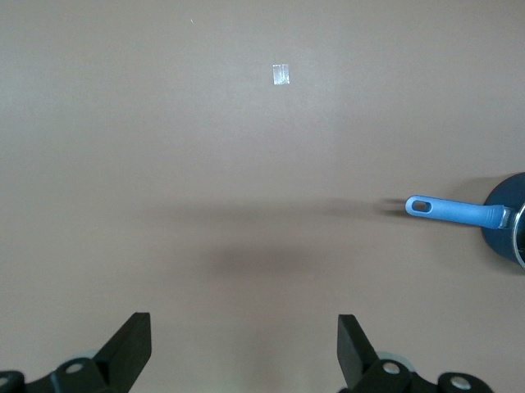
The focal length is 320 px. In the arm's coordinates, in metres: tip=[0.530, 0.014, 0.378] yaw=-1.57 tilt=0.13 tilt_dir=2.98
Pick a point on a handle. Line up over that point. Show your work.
Handle: pixel (420, 206)
Going straight down, the gripper lands at: (263, 187)
Gap right in the picture: about 0.228 m
Gap up in the picture: about -0.016 m
Picture right, in the arm's axes = (cos(yaw), sin(yaw)) = (cos(-1.57), sin(-1.57)) = (0.001, -1.000)
Picture up, in the arm's axes = (-sin(yaw), cos(yaw)) = (1.000, 0.001)
Move = gap right * picture right + gap up * picture up = 0.228 * (0.001, -1.000) + (-0.016) * (1.000, 0.001) = (-0.016, -0.228) m
Target = tip + move = (0.530, 0.014) + (-0.016, -0.228) = (0.514, -0.214) m
Distance to move = sqrt((-0.016)^2 + (-0.228)^2) = 0.229 m
Lined up to begin with (within 0.02 m)? 0.229 >= 0.02, so no
